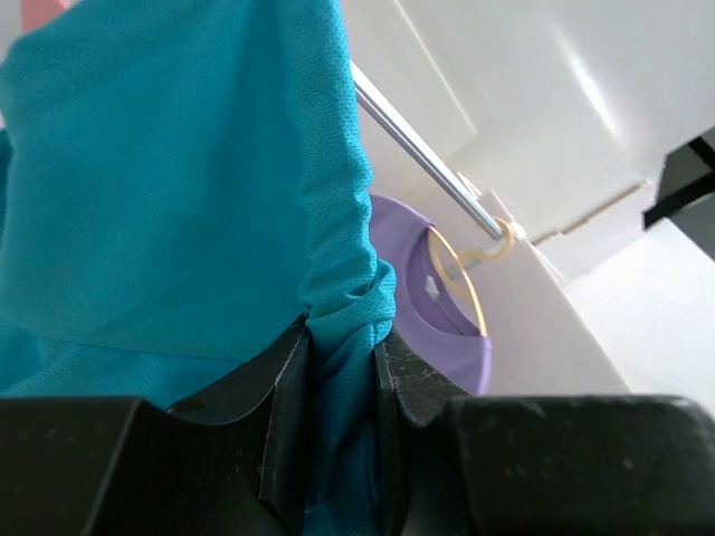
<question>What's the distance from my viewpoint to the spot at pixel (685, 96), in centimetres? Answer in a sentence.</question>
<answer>From the viewpoint of this photo, the spot at pixel (685, 96) is 105.9 cm away.</answer>
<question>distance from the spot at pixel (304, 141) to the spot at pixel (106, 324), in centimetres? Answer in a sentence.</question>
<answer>The segment joining the spot at pixel (304, 141) and the spot at pixel (106, 324) has a length of 10.1 cm.</answer>
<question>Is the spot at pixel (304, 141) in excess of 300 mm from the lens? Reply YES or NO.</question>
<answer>NO</answer>
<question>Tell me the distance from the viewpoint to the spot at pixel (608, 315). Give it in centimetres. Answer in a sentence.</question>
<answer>The range from the camera to the spot at pixel (608, 315) is 182.7 cm.</answer>
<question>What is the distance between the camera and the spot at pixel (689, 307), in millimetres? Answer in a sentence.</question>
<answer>The spot at pixel (689, 307) lies at roughly 1687 mm from the camera.</answer>
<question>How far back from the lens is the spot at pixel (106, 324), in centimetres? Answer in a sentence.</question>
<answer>Relative to the camera, the spot at pixel (106, 324) sits at a depth of 15.9 cm.</answer>
